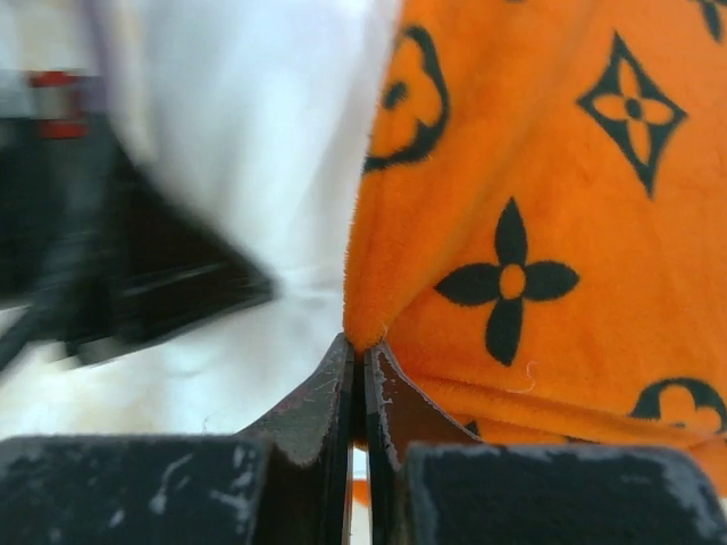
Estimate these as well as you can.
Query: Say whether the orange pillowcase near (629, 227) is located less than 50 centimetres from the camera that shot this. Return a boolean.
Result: true
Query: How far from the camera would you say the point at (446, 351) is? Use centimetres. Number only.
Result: 21.2
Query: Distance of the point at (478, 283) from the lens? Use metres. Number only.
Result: 0.222
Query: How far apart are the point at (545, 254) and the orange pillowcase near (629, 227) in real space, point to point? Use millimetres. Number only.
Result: 46
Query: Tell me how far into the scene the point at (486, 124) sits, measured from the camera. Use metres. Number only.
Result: 0.218
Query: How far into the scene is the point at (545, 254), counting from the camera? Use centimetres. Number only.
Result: 22.9
